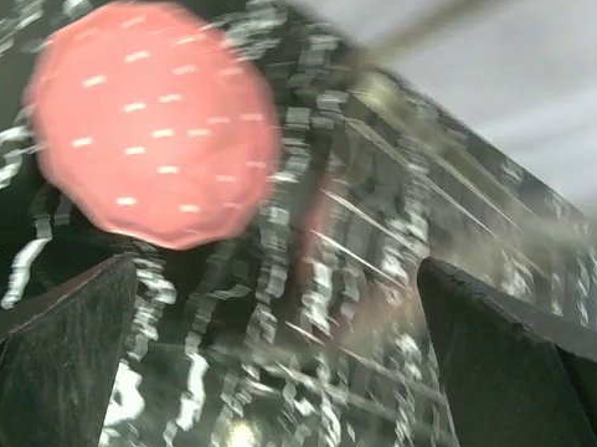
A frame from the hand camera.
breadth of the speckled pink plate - 20.2 centimeters.
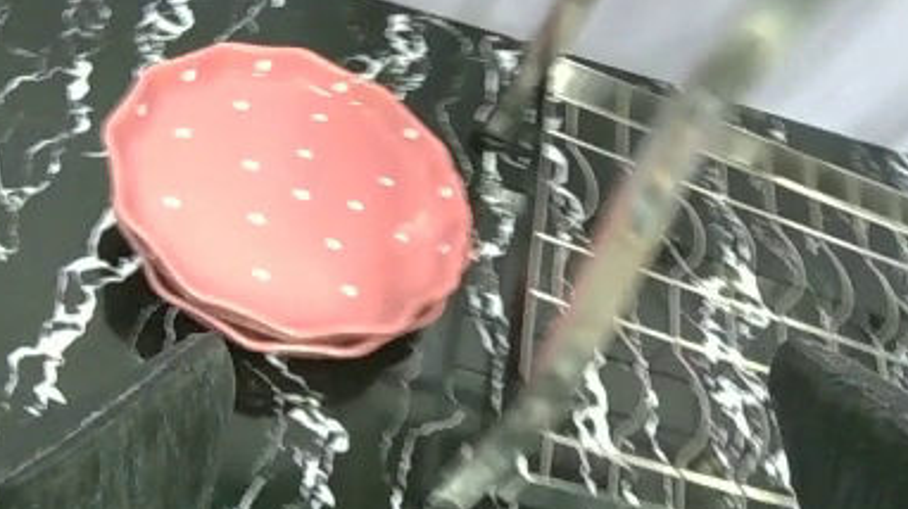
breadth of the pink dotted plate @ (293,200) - 19.3 centimeters.
